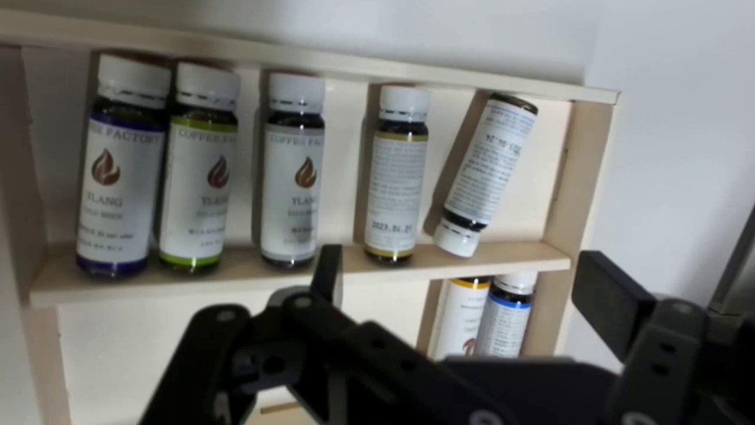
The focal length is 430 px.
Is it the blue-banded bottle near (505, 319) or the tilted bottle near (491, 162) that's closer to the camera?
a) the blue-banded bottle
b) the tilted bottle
b
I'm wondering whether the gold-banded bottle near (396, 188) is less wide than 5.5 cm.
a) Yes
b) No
a
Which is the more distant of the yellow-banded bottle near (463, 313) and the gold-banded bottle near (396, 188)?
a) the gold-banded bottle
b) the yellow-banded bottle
b
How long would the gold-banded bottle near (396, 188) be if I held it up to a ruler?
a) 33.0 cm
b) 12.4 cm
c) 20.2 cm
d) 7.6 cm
d
